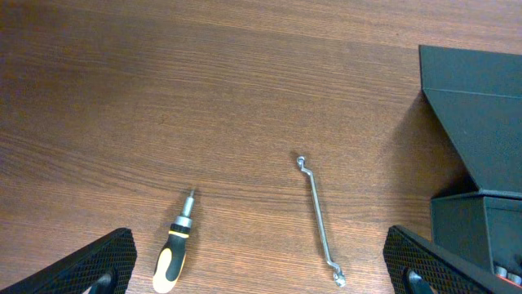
Query: If someone wants to set a spoon beside the thin silver wrench at column 320, row 220 on the same side as the gripper, which side, right or left, in the camera's view should they use?
Result: Left
Query: Would shifting the yellow-and-black screwdriver at column 174, row 253 to the right, in the camera's view, reduce its clearance from the thin silver wrench at column 320, row 220?
Result: Yes
